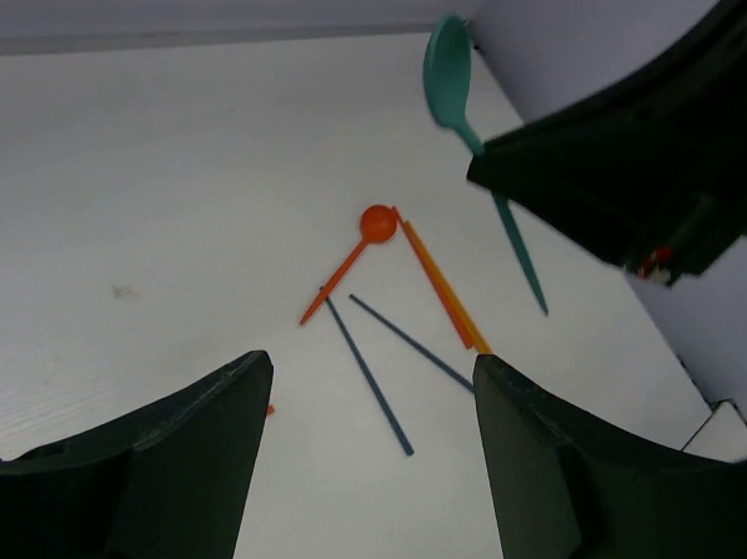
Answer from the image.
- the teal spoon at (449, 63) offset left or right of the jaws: Right: 30mm.
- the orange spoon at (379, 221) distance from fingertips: 401mm.
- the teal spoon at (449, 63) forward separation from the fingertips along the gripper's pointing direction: 126mm.
